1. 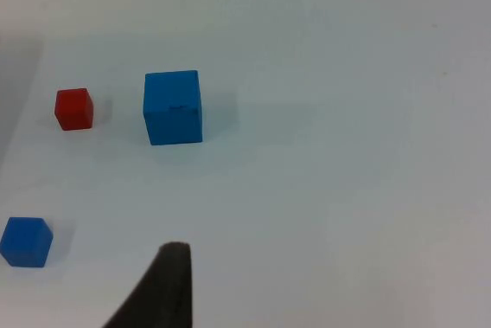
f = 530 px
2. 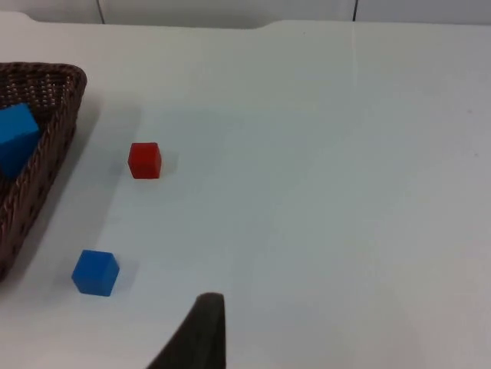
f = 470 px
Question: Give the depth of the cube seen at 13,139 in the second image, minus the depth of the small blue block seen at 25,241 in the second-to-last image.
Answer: 0.063 m

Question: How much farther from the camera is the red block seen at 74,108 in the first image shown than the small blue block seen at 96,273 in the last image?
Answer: 0.087 m

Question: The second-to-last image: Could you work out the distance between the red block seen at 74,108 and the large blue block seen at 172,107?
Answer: roughly 0.102 m

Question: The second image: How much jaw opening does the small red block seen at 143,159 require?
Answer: roughly 0.036 m

